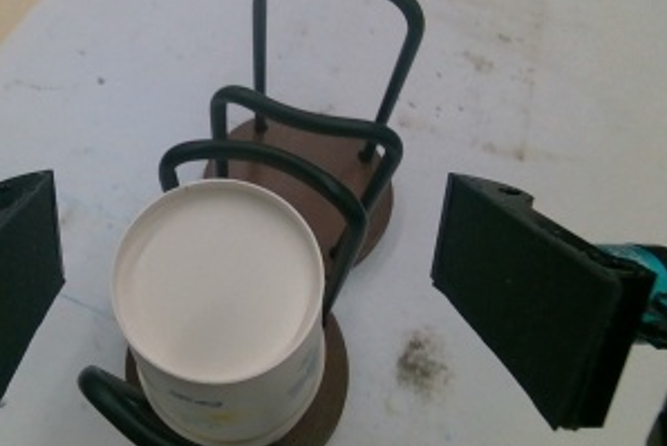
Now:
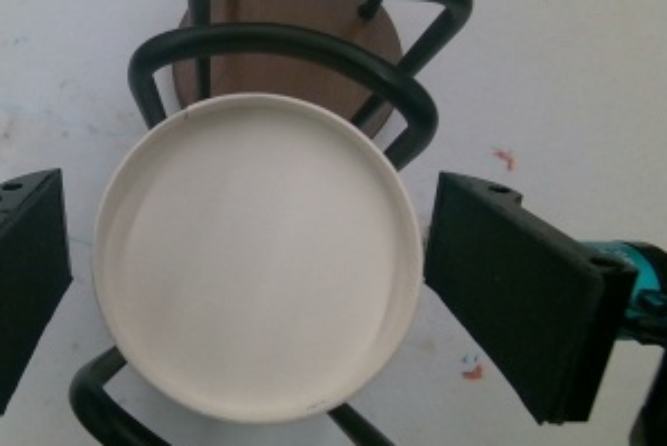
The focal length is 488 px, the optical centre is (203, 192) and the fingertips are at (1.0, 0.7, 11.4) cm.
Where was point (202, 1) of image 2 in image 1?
[220, 129]
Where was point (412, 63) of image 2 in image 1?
[373, 191]
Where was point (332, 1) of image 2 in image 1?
[336, 145]
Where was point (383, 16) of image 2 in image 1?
[380, 162]
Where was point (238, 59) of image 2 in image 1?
[258, 173]
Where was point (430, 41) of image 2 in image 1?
[380, 174]
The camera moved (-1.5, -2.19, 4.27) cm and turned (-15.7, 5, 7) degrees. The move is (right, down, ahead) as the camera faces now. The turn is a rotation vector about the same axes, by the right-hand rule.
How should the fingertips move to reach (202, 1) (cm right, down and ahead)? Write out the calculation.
Match in image 1: (220, 129)
Lens distortion: small
Corrected for the turn = (220, 129) rotated by (15.7, -5, -7) degrees = (160, -15)
Shift in x = 160 - 202 = -42 px
Pixels from centre = 160 - 203 = -43 px
Depth = (focal length * move right - pixels from centre * move ahead) / shift = (488 * (-1.5) - (-43) * 4.27) / (-42) = (-732 - (-183.61)) / (-42) = -548.39 / (-42) = 13.1 cm
Right of the camera = (x - centre x) * depth / focal length = (202 - 203) * 13.1 / 488 = 0.0 cm
Down from the camera = (y - centre y) * depth / focal length = (1 - 192) * 13.1 / 488 = -5.1 cm
Offset = (right, down, depth) - fingertips = (0.0, -5.1, 13.1) - (1.0, 0.7, 11.4) = (-1.0, -5.8, 1.7) cm
Between the fingers? no
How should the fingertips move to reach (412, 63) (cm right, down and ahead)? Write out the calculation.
Match in image 1: (373, 191)
Lens distortion: small
Corrected for the turn = (373, 191) rotated by (15.7, -5, -7) degrees = (323, 37)
Shift in x = 323 - 412 = -89 px
Pixels from centre = 323 - 203 = 120 px
Depth = (focal length * move right - pixels from centre * move ahead) / shift = (488 * (-1.5) - 120 * 4.27) / (-89) = (-732 - 512.4) / (-89) = -1244.4 / (-89) = 14.0 cm
Right of the camera = (x - centre x) * depth / focal length = (412 - 203) * 14.0 / 488 = 6.0 cm
Down from the camera = (y - centre y) * depth / focal length = (63 - 192) * 14.0 / 488 = -3.7 cm
Offset = (right, down, depth) - fingertips = (6.0, -3.7, 14.0) - (1.0, 0.7, 11.4) = (5.0, -4.4, 2.6) cm
Between the fingers? no
